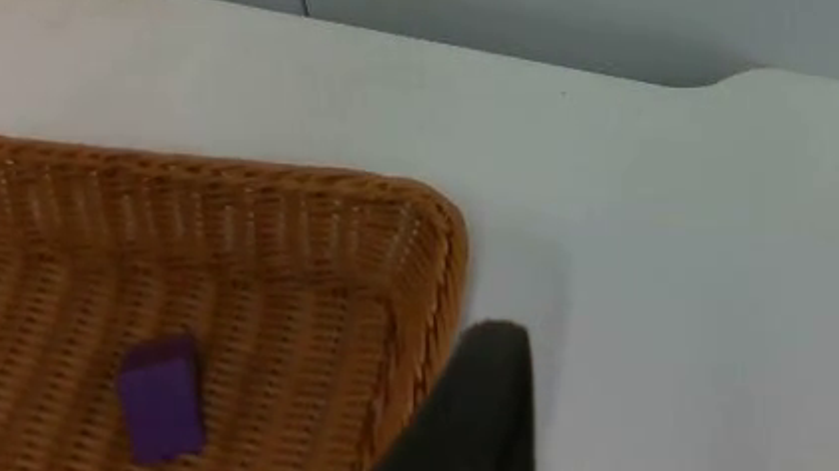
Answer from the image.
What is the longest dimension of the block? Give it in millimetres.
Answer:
53
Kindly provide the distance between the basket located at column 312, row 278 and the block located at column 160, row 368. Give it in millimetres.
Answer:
90
